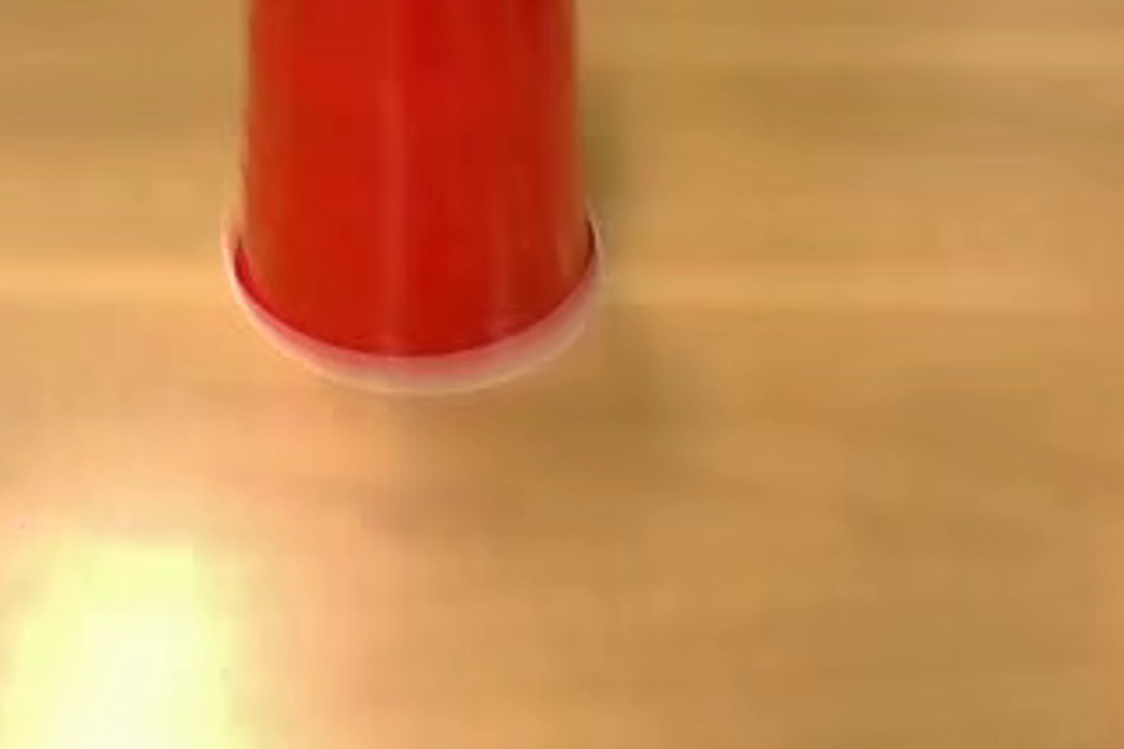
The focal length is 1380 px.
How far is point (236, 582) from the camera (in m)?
0.29
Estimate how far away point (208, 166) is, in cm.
37.9
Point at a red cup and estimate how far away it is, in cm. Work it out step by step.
Position in the image: (414, 243)
Edge pixels: (250, 66), (572, 66)
Size in pixels = 572 − 250 = 322 px
Real size ≈ 7.0 cm
Distance = focal length × real size ÷ size in pixels = 1380 × 7.0 ÷ 322 = 30.0 cm
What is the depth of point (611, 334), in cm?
34.4
